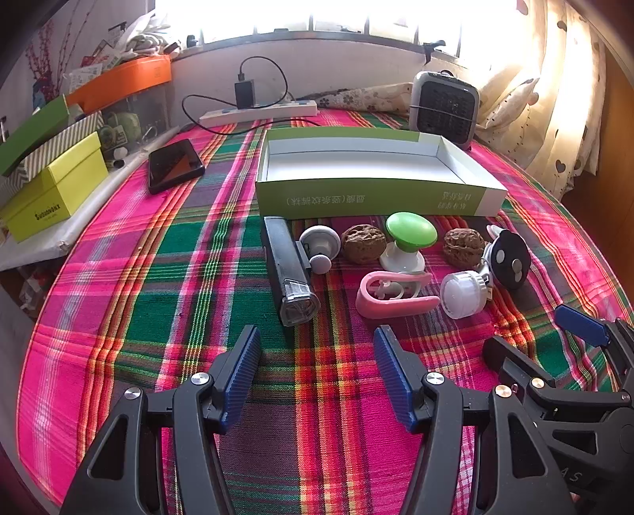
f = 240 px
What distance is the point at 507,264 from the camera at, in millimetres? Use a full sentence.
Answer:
The range from the camera to the point at 507,264 is 137 mm.
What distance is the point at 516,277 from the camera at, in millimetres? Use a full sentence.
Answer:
The range from the camera to the point at 516,277 is 136 mm.
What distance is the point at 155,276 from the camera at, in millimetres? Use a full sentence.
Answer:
The range from the camera to the point at 155,276 is 152 mm.
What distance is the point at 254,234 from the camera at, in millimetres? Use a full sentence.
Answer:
The range from the camera to the point at 254,234 is 180 mm.
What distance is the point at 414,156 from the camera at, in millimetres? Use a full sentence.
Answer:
The range from the camera to the point at 414,156 is 290 mm.
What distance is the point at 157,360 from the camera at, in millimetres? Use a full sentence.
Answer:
The range from the camera to the point at 157,360 is 111 mm.
